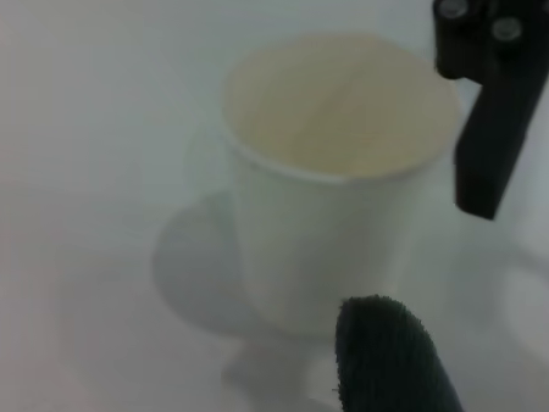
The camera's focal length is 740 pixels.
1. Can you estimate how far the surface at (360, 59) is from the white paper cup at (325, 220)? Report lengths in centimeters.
Roughly 5.7 centimeters.
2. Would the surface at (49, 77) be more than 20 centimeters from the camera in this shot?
Yep.
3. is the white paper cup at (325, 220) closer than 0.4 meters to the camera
Yep.
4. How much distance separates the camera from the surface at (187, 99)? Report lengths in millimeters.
Close to 337 millimeters.
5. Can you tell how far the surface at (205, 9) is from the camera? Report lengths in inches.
Maybe 15.4 inches.
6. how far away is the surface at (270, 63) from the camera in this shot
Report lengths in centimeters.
Roughly 22.3 centimeters from the viewpoint.
